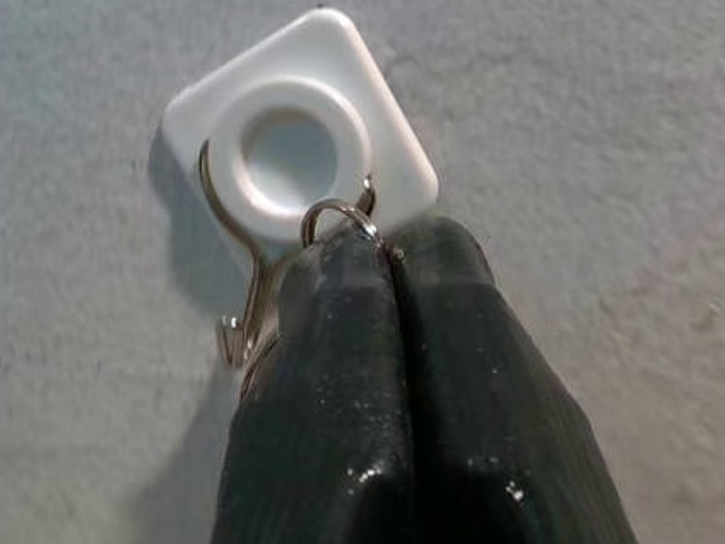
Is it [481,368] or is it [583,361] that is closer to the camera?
[481,368]

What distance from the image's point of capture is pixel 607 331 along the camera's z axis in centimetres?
12.5

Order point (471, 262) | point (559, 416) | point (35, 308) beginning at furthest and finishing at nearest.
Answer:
point (35, 308) > point (471, 262) > point (559, 416)

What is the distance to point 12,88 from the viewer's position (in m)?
0.133

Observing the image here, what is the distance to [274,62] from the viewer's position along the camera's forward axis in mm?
118

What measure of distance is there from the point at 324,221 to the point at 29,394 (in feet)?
0.275

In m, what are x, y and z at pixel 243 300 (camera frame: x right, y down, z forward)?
(-0.024, 0.005, 0.137)

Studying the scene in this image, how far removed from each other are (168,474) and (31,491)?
37 millimetres

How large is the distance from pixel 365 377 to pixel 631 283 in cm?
7.5

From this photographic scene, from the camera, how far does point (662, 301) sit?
0.399ft

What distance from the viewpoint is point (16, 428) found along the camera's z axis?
15.8 cm

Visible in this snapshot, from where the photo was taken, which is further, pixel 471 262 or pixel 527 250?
pixel 527 250

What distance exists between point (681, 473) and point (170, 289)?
103mm

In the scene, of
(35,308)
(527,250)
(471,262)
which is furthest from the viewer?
(35,308)

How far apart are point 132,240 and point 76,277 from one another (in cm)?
1.7

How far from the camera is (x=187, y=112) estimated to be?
0.123 metres

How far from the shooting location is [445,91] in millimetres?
118

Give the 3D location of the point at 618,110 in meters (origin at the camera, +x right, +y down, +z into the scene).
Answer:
(0.042, -0.027, 0.114)

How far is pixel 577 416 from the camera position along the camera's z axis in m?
0.067

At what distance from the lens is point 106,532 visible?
0.162 m

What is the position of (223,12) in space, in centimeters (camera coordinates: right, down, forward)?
(-2.5, -4.7, 12.1)

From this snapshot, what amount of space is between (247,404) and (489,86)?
0.246 feet

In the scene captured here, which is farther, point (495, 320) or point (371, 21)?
point (371, 21)
